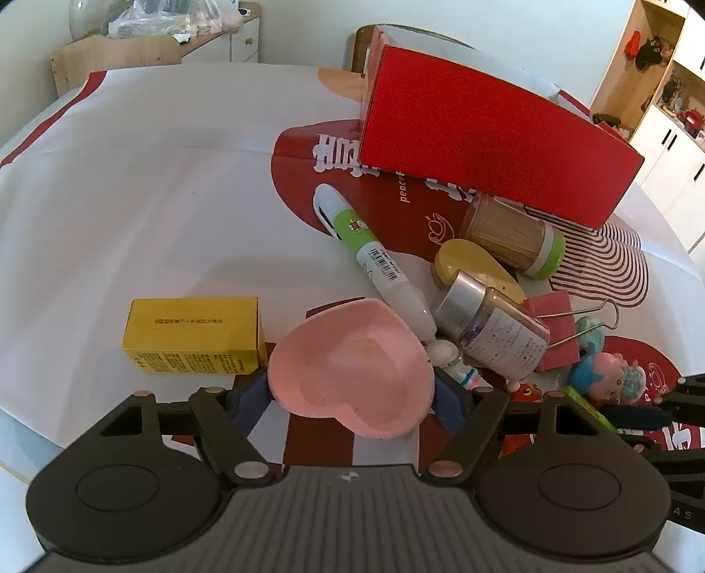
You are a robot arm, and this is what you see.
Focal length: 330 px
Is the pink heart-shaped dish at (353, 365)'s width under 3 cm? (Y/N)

N

